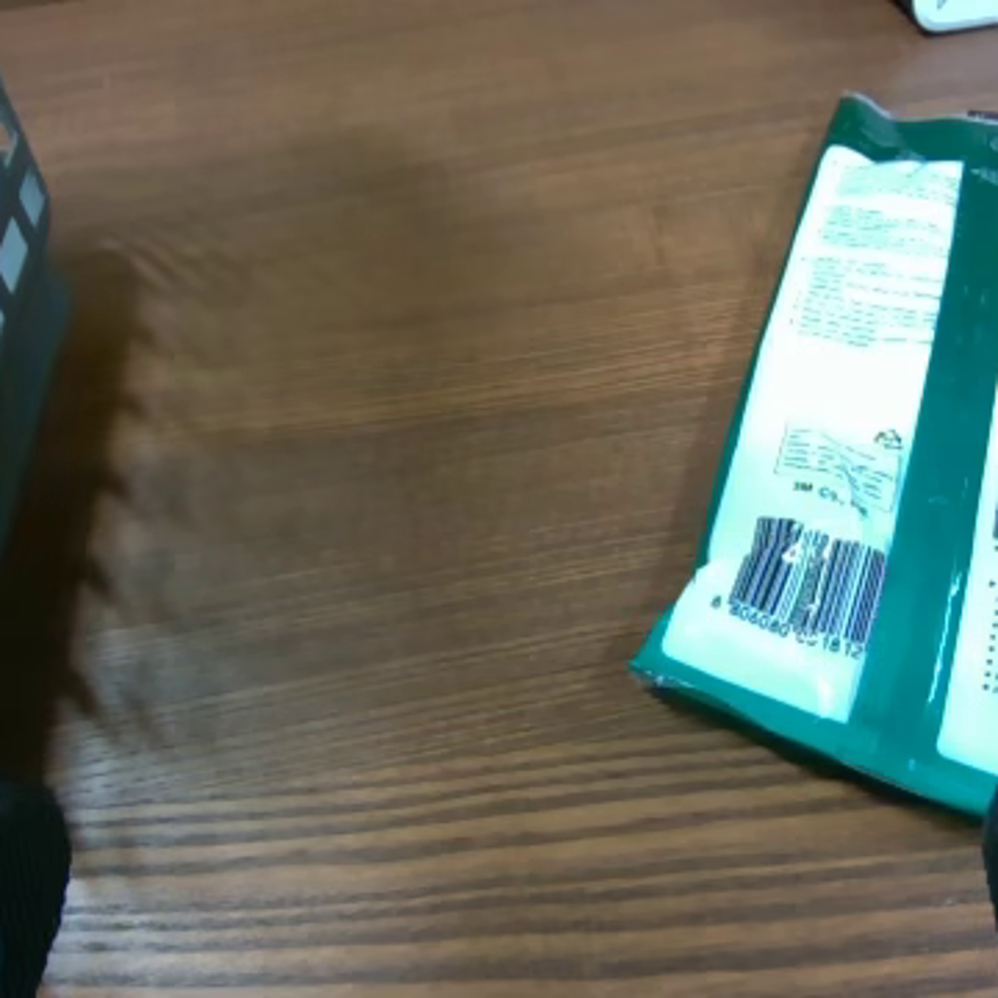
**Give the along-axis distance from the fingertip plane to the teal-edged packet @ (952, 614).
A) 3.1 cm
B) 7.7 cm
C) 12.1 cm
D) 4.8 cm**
C)

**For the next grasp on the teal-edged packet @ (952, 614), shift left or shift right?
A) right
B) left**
A)

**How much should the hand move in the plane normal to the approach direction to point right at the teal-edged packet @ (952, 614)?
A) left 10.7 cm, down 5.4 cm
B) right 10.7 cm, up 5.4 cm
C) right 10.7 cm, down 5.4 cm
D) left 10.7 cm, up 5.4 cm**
C)

